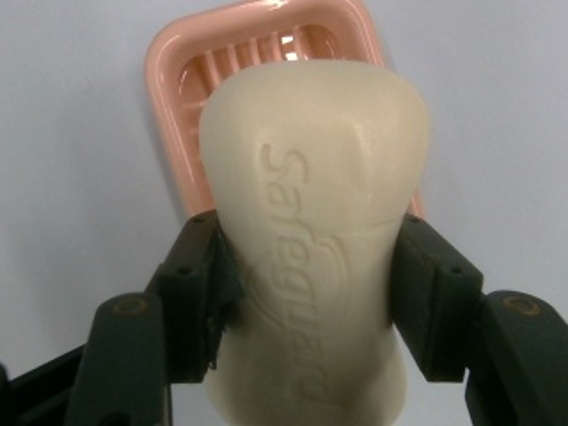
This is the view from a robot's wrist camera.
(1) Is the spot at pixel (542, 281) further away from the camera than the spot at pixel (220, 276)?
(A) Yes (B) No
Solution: A
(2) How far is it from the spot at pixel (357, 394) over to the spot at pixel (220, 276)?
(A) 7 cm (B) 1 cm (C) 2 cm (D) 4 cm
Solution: D
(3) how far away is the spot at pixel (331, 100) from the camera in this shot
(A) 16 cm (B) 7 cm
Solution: B
